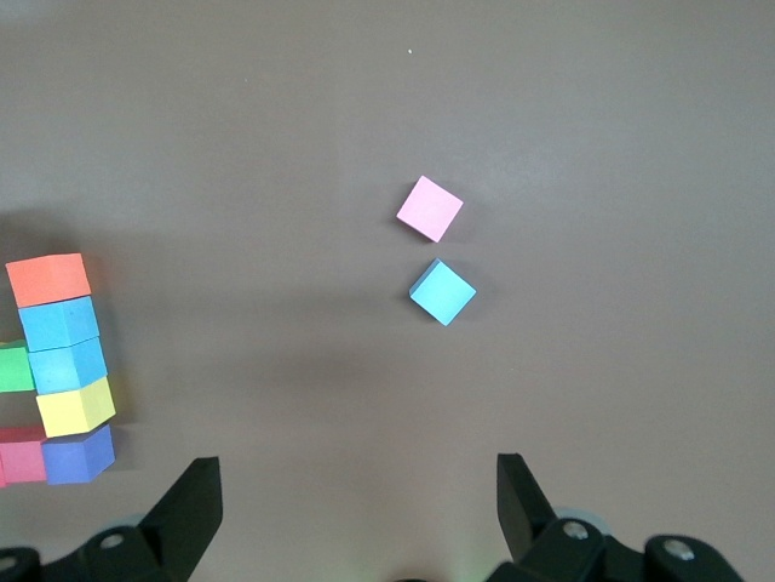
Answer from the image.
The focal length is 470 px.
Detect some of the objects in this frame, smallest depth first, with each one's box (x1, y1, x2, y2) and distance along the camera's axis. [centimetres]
light pink cube: [397, 176, 463, 242]; 58.3 cm
light blue cube: [409, 258, 476, 326]; 59.2 cm
orange cube: [6, 253, 91, 308]; 60.2 cm
green cube: [0, 341, 35, 393]; 61.6 cm
light blue cube: [29, 337, 107, 395]; 61.8 cm
light blue cube: [19, 296, 99, 352]; 62.0 cm
yellow cube: [36, 377, 115, 438]; 62.8 cm
light blue cube: [42, 424, 115, 485]; 63.9 cm

